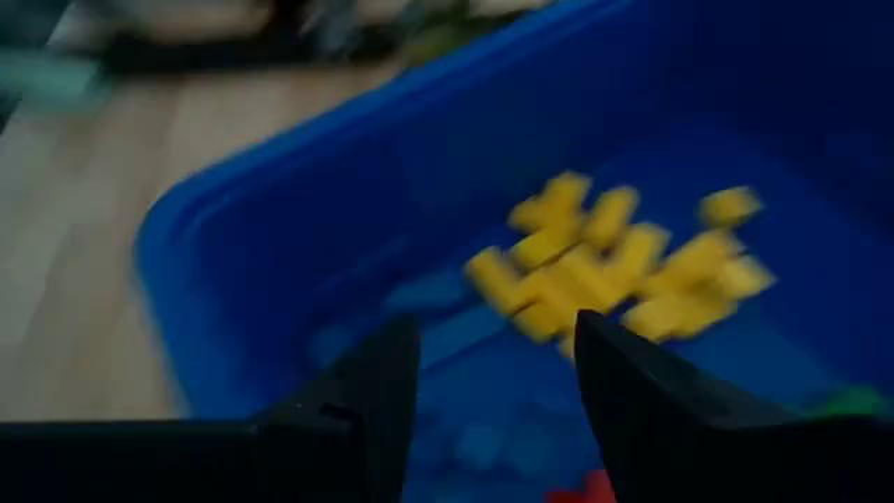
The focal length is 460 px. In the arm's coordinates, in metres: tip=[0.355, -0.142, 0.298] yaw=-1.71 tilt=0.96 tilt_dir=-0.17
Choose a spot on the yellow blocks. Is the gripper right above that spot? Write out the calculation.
Yellow blocks: at (616, 266)
Going straight down, the gripper lands at: (451, 487)
Gap right in the image ~ 0.147 m
Gap up in the image ~ 0.175 m
Image right, in the arm's axes = (cos(yaw), sin(yaw)) = (cos(-1.71), sin(-1.71)) = (-0.139, -0.990)
Image up, in the arm's axes = (-sin(yaw), cos(yaw)) = (0.990, -0.139)
Move = gap right * image right + gap up * image up = 0.147 * (-0.139, -0.990) + 0.175 * (0.990, -0.139) = (0.153, -0.170) m
New position = tip + move = (0.355, -0.142) + (0.153, -0.170) = (0.508, -0.312) m
Length of the move = sqrt(0.153**2 + (-0.170)**2) = 0.229 m
Lined up (within 0.02 m)? 0.229 >= 0.02, so no
